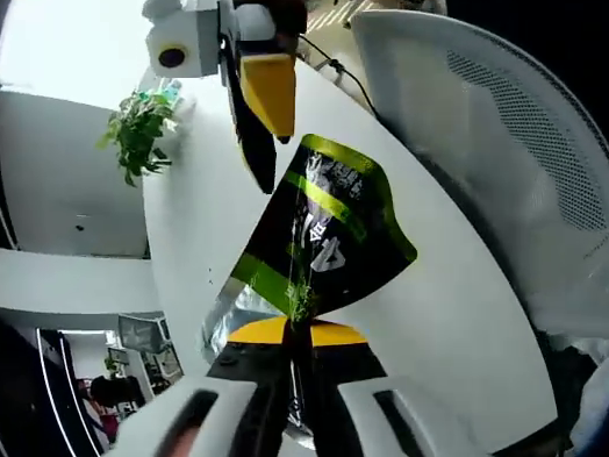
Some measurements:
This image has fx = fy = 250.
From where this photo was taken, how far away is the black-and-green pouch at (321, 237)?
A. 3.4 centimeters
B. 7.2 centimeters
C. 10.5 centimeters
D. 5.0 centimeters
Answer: C
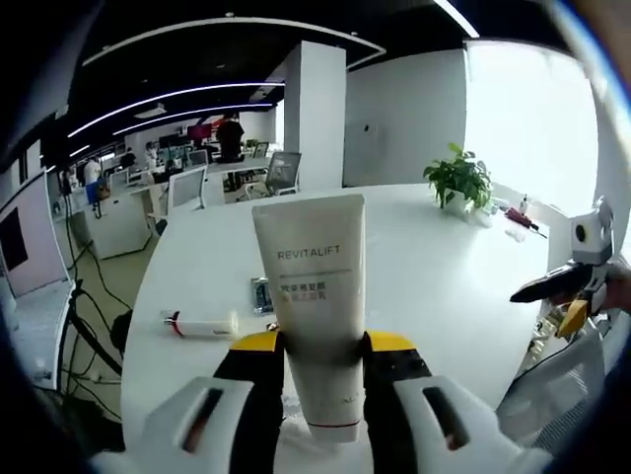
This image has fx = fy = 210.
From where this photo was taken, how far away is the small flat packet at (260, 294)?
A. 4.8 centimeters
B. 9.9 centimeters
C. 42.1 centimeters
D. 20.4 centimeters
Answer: C
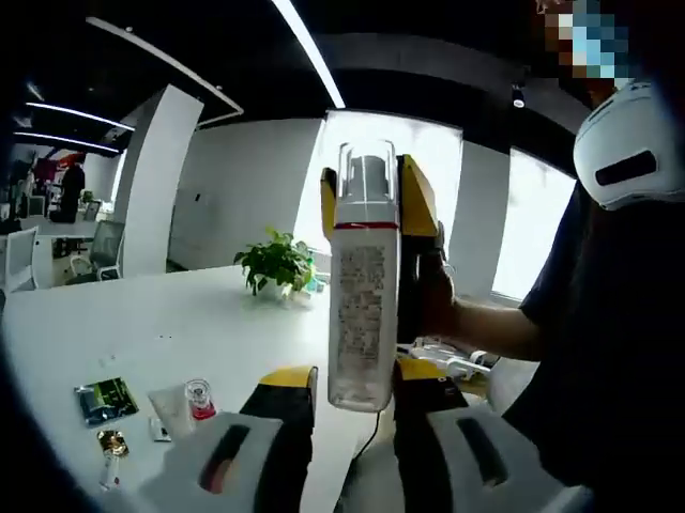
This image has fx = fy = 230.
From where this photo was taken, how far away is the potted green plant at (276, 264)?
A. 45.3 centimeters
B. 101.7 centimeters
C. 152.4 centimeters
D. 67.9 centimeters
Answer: B
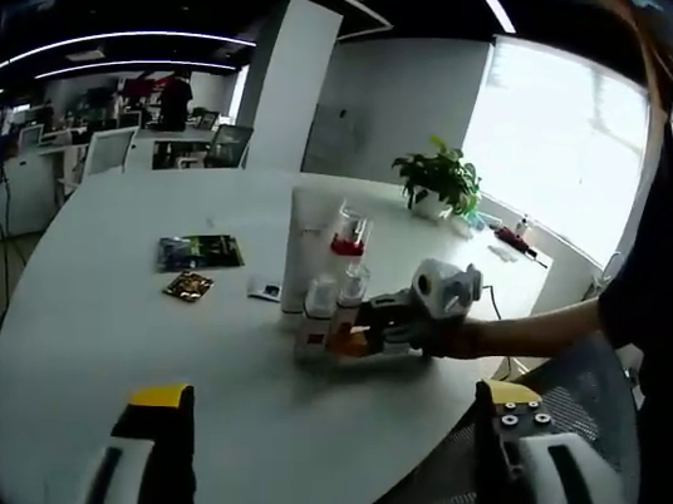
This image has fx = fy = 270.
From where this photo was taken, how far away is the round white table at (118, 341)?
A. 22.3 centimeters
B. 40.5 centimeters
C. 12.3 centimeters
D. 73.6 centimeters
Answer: A
